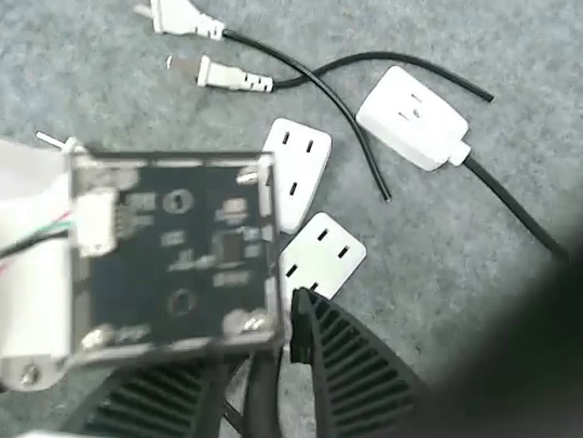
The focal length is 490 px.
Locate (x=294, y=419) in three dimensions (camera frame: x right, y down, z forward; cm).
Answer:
(0.1, 9.0, 22.2)

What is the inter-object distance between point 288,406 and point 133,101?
171 millimetres

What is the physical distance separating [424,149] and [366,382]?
163 millimetres

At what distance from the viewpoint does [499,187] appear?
24.5 centimetres

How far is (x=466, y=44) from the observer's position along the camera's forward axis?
0.884 ft

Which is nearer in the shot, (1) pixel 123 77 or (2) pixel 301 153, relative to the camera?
(2) pixel 301 153

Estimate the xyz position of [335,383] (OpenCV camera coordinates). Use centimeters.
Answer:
(0.8, 3.1, 9.4)

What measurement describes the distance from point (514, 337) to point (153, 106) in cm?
21.4

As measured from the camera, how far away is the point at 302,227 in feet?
0.783

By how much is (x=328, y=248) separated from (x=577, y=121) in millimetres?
158

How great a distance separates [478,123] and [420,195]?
5.3 centimetres

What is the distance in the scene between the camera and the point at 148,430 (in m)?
0.082

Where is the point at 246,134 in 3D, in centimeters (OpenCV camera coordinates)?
(-2.3, -4.4, 25.4)

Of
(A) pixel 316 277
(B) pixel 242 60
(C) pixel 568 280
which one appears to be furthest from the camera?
(B) pixel 242 60

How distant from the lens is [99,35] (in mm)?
266

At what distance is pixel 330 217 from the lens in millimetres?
244

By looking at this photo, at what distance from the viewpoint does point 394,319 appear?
0.764 feet

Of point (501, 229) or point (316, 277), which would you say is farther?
point (501, 229)

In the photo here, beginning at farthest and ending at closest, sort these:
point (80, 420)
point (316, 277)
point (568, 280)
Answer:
point (568, 280) > point (316, 277) > point (80, 420)

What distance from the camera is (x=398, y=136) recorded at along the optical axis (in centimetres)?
23.7

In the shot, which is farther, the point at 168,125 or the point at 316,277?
the point at 168,125

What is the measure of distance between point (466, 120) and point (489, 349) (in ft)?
0.387

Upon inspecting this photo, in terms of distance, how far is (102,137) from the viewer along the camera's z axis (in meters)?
0.251
